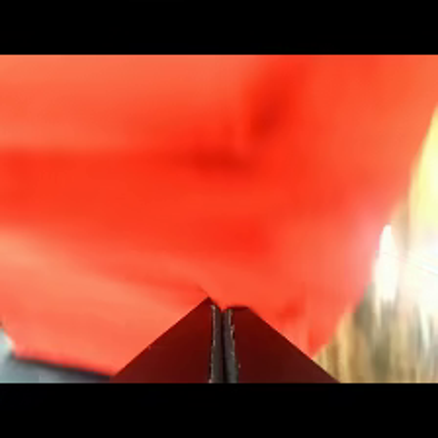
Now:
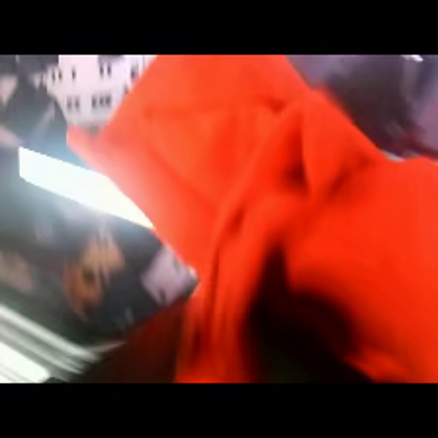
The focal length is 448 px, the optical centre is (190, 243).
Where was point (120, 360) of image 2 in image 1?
on the gripper
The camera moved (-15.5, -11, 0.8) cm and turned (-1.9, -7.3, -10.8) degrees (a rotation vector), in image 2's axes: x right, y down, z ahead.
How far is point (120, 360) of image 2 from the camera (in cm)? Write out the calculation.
Match in image 1: it moves with the camera, so can't triangulate
Estimated depth ≈ 11.0 cm
